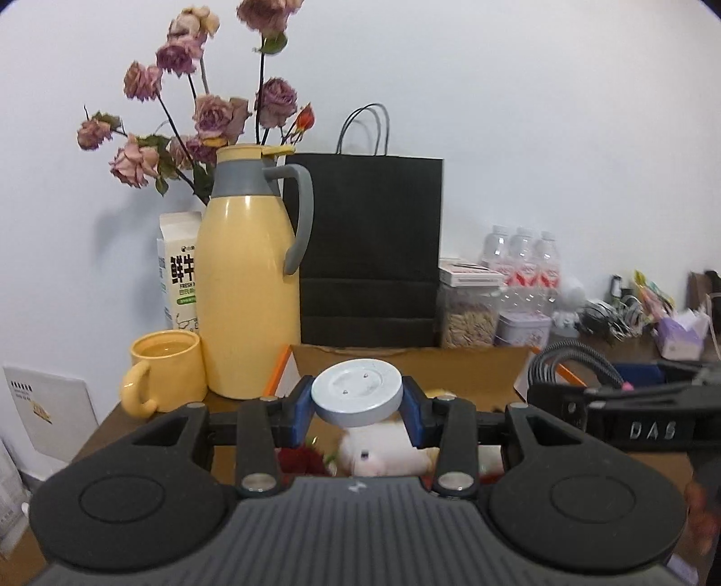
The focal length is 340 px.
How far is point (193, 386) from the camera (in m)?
0.370
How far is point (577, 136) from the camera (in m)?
0.614
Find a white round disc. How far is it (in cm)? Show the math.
Pixel: (357, 391)
Opposite edges: (312, 400), (402, 385)
Apparent span = √((402 - 312)² + (400 - 385)²) = 91 px
Physical span ≈ 3.5 cm
Distance = focal length · physical span / apparent span = 340 · 3.5 / 91 = 13.1 cm
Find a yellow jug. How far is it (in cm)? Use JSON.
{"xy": [246, 289], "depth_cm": 37.2}
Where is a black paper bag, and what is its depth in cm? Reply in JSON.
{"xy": [370, 248], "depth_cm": 52.8}
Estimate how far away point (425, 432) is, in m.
0.104
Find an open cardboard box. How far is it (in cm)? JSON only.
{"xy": [451, 368], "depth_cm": 41.7}
